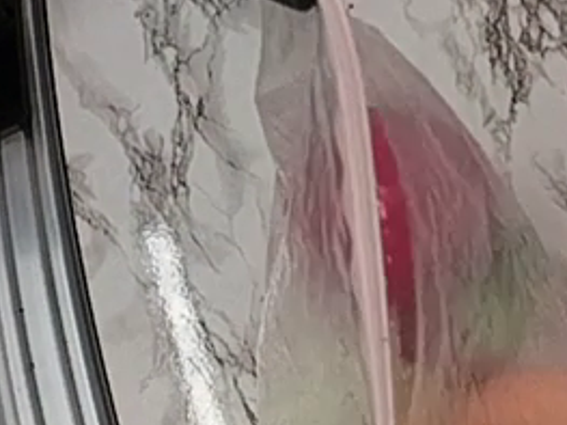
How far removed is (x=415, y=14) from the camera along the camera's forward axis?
0.475m

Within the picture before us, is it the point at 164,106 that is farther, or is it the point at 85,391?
the point at 164,106

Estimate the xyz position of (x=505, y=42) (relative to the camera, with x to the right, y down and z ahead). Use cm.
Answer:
(14.1, -10.8, 45.0)

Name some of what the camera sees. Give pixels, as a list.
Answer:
- red ball [421,190]

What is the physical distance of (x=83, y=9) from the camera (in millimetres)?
554

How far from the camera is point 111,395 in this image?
0.453 m

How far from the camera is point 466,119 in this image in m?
0.442

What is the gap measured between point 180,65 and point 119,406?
23.2cm

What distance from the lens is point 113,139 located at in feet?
1.659

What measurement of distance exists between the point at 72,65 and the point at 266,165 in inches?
7.17

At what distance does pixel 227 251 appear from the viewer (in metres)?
0.457

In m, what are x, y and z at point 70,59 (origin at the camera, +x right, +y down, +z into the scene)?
(-0.163, -0.112, 0.540)

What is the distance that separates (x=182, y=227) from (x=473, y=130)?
191mm

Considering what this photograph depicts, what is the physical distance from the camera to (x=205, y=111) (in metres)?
0.492

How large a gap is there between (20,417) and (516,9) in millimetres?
420

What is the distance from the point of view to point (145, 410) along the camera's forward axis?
0.439 meters
